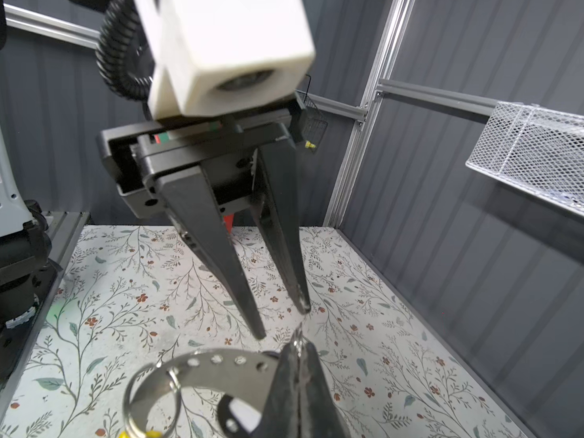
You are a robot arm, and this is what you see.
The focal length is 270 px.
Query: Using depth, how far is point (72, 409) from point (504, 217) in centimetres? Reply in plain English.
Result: The estimated distance from point (504, 217) to point (72, 409) is 74.1 centimetres.
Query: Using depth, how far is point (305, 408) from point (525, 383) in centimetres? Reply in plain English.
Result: The estimated distance from point (525, 383) to point (305, 408) is 64.5 centimetres.
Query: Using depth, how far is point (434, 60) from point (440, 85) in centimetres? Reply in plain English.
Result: The estimated distance from point (440, 85) to point (434, 60) is 7.0 centimetres.
